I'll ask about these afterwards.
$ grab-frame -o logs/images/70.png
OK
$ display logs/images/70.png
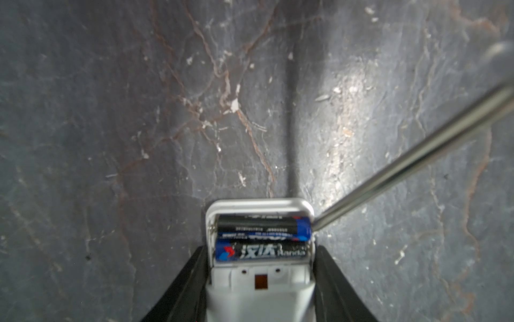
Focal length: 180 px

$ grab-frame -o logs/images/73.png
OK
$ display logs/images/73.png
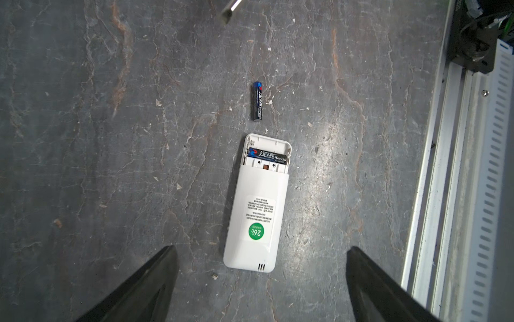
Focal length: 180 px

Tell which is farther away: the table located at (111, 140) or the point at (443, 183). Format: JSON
{"result": "point at (443, 183)"}
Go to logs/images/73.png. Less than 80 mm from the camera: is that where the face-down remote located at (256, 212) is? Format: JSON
{"result": false}
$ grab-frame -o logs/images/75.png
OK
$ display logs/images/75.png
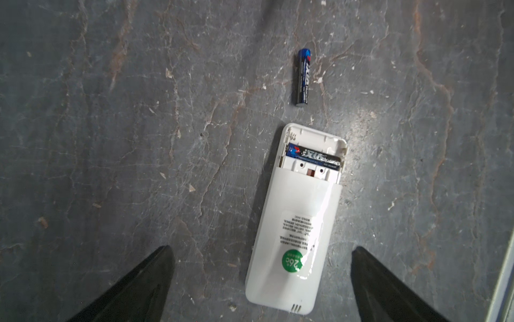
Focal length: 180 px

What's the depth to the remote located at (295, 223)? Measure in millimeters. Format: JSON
{"result_mm": 132}
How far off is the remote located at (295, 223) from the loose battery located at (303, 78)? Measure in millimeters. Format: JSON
{"result_mm": 105}
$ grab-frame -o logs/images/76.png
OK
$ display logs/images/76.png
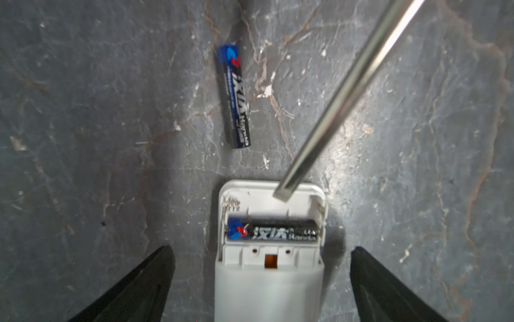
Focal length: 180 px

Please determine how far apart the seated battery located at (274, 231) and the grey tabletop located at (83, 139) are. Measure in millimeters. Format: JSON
{"result_mm": 103}
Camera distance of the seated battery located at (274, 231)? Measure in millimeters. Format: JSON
{"result_mm": 85}
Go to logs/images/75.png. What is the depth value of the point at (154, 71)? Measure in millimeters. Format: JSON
{"result_mm": 145}
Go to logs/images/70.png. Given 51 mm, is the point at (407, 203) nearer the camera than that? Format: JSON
{"result": false}
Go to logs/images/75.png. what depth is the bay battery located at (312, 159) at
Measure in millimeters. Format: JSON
{"result_mm": 137}
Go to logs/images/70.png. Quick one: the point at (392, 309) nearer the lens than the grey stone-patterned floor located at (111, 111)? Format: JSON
{"result": false}
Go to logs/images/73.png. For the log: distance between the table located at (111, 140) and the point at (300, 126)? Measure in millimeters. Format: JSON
{"result_mm": 208}
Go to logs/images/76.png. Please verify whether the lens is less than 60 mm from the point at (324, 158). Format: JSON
{"result": false}
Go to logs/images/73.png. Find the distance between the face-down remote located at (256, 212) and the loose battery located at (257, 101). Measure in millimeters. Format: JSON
{"result_mm": 113}
